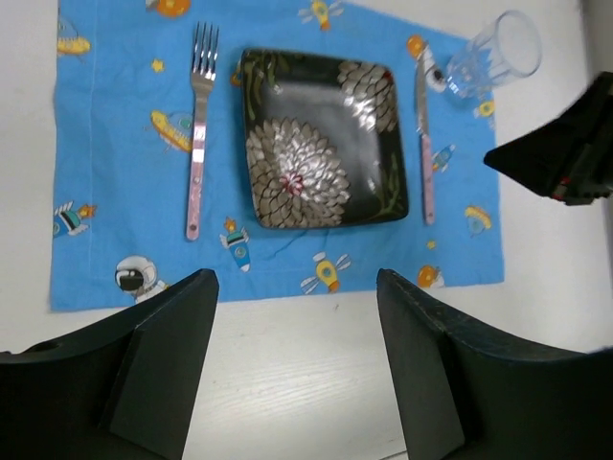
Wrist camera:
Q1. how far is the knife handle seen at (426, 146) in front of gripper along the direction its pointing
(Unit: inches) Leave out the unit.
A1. 12.7

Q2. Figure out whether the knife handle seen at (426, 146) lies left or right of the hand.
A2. right

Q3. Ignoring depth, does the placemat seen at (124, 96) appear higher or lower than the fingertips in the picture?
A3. higher

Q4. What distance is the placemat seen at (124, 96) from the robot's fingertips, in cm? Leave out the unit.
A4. 29.7

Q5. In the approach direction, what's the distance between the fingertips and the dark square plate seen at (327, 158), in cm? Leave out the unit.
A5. 25.3

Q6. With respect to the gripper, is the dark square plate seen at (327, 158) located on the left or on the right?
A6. right

